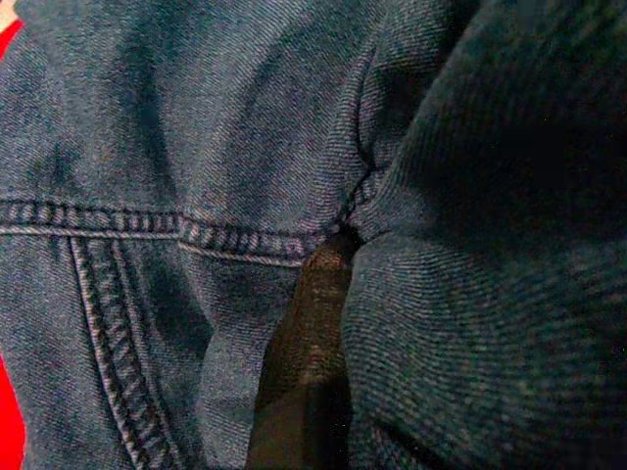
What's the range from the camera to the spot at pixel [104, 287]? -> 10.2 cm
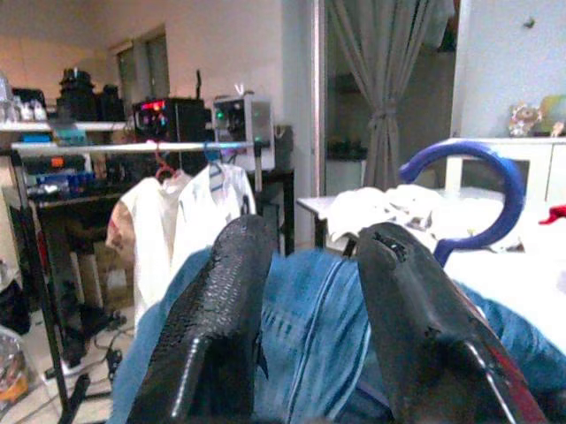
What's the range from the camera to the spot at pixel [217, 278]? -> 6.7 cm
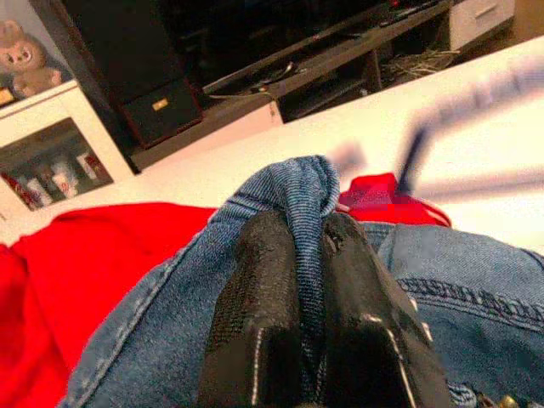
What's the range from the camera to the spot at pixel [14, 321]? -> 34.3 cm
